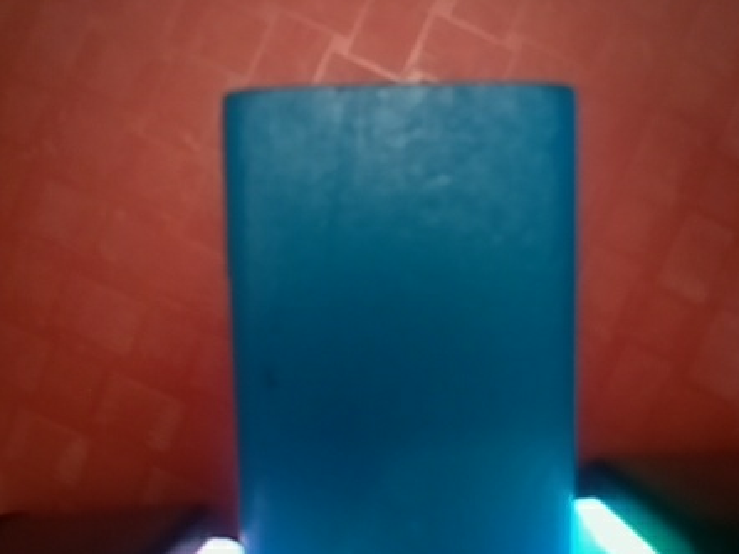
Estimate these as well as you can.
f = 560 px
(1) What's the distance from my viewpoint to pixel (677, 150) (millimeters)?
Solution: 59
(2) Tell me the distance from the camera to pixel (496, 266). Report lengths in millimeters.
Solution: 43
(3) please estimate depth for pixel (681, 338)
Report lengths in millimeters.
Solution: 59
(4) Estimate the camera's range to pixel (731, 151). Report lengths in millimeters.
Solution: 59
(5) distance from camera to pixel (306, 17) (millimeters)?
Solution: 60
(6) what depth is pixel (138, 309) at
Report lengths in millimeters.
Solution: 60
